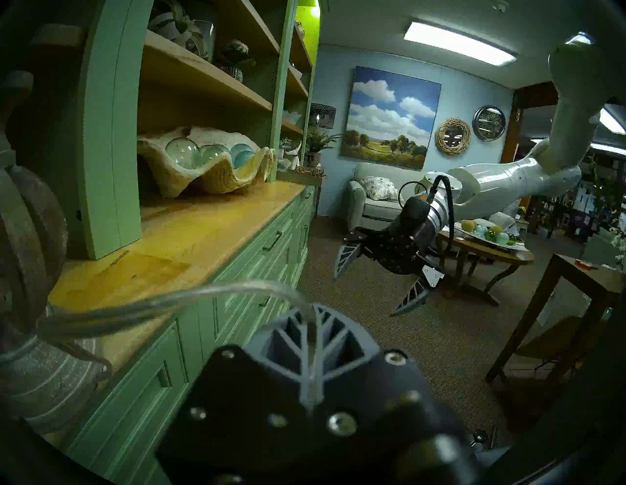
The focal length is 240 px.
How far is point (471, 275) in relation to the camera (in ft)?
7.350

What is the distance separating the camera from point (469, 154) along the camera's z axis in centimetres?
306.2

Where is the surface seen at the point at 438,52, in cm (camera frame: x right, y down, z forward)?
(150.8, -229.0, 240.9)

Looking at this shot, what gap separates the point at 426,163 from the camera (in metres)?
3.182

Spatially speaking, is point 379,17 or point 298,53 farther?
point 379,17

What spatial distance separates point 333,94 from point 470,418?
3530 mm

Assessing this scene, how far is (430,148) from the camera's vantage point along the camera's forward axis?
10.184 ft

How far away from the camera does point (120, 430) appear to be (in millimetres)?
198

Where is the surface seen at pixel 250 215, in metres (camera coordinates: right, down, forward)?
(-0.158, -0.071, 0.604)

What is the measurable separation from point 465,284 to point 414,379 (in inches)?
93.41

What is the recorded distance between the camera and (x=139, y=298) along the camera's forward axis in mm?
250

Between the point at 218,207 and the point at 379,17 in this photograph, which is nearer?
the point at 218,207

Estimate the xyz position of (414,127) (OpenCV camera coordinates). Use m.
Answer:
(1.374, -1.568, 3.034)

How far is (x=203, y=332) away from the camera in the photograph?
0.395 metres

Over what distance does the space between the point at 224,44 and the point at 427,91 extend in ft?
10.257

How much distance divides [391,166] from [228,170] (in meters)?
3.087

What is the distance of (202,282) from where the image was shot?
12.52 inches

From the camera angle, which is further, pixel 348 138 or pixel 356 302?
pixel 348 138

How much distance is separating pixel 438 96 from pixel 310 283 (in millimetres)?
3014

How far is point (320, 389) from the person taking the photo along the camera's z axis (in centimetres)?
6.4

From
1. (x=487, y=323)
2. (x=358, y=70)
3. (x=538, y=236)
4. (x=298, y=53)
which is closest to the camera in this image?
(x=298, y=53)

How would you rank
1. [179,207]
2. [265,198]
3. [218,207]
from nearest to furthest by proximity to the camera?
[179,207]
[218,207]
[265,198]
